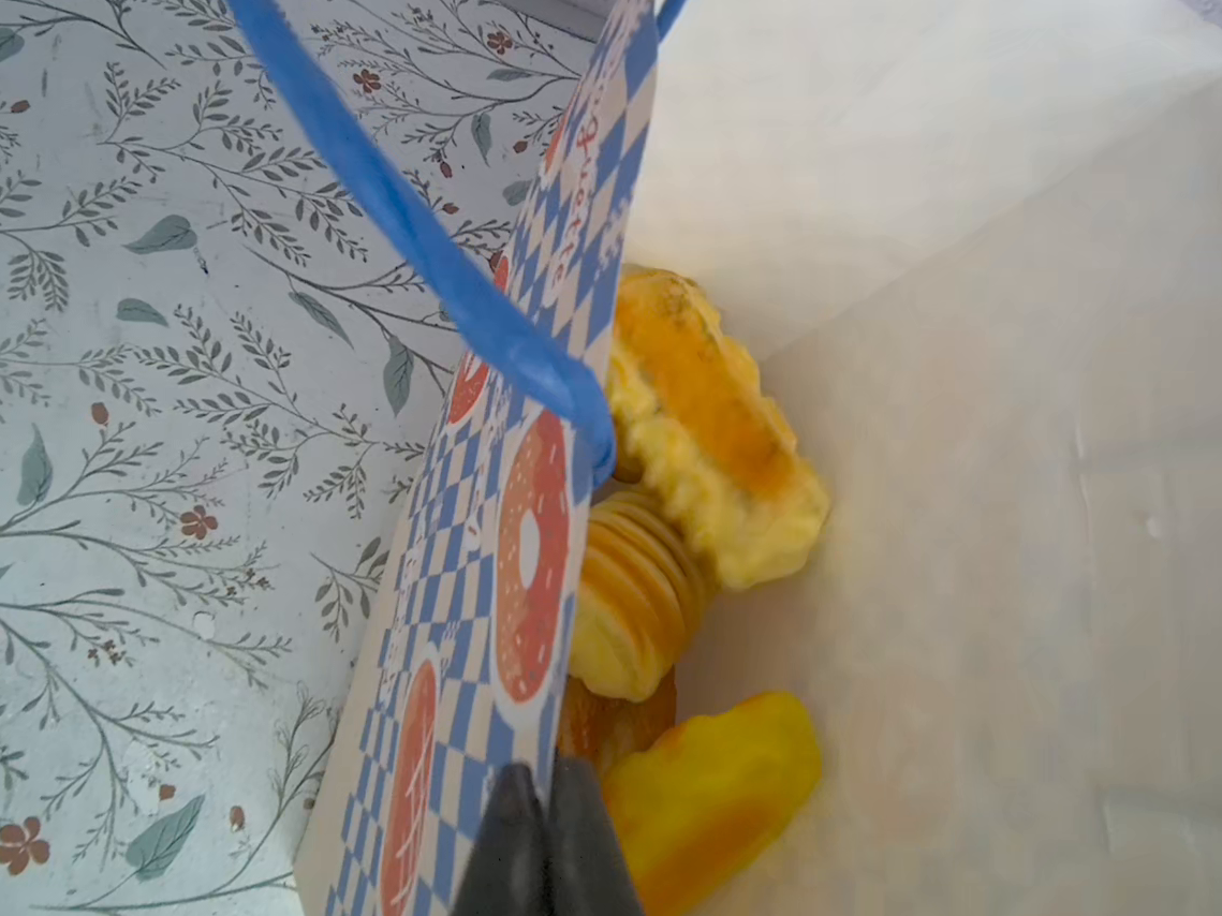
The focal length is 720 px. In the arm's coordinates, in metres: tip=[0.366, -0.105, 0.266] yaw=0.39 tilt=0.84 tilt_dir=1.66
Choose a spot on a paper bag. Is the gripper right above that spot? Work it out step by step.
Paper bag: at (929, 139)
Where the gripper would land: (493, 777)
Error right in the picture ~ 0.142 m
Error up in the picture ~ 0.160 m
Picture right, in the arm's axes = (cos(yaw), sin(yaw)) = (cos(0.39), sin(0.39)) = (0.925, 0.380)
Picture up, in the arm's axes = (-sin(yaw), cos(yaw)) = (-0.380, 0.925)
Move = error right * picture right + error up * picture up = 0.142 * (0.925, 0.380) + 0.160 * (-0.380, 0.925) = (0.071, 0.202) m
New position = tip + move = (0.366, -0.105) + (0.071, 0.202) = (0.437, 0.097) m
Distance to move = sqrt(0.071**2 + 0.202**2) = 0.214 m
Lined up (within 0.02 m)? 0.214 >= 0.02, so no
